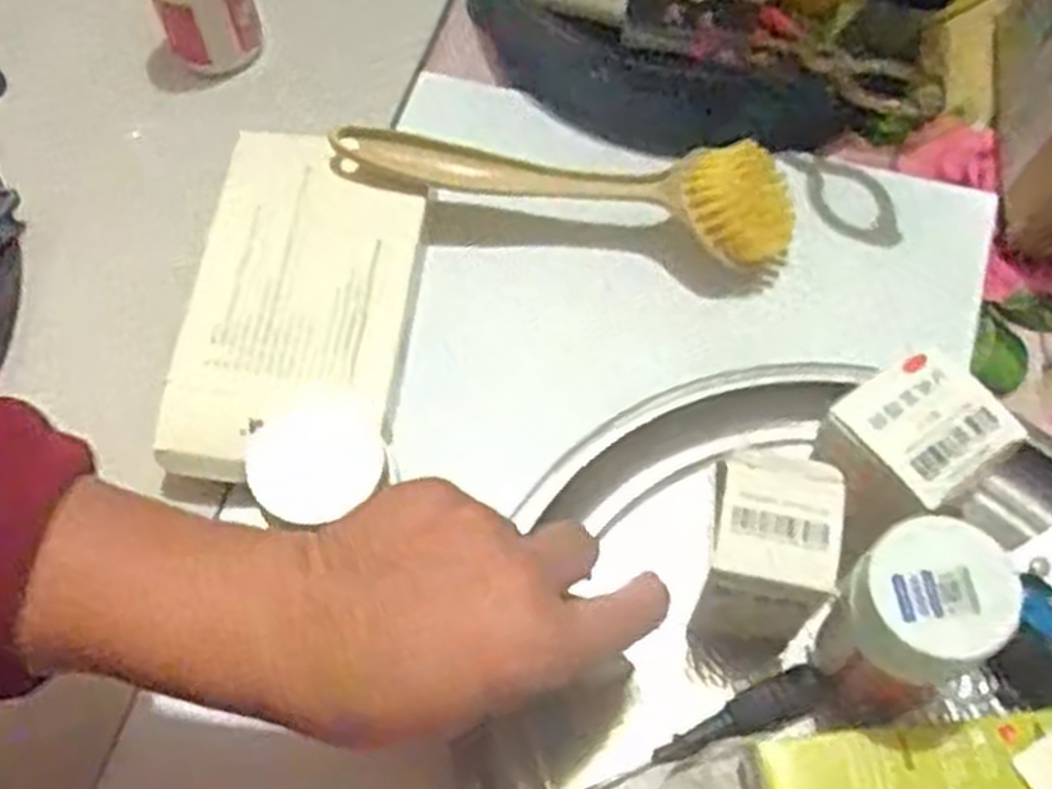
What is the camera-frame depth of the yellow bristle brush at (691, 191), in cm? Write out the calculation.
Edge pixels: (331, 133), (793, 243)
True size parallel to the image plane ≈ 22.6 cm
Size in the image = √((793 - 331)² + (243 - 133)²) = 475 px
Focal length ≈ 1120 px
Depth = focal length · true size / size in the image = 1120 · 22.6 / 475 = 53.3 cm
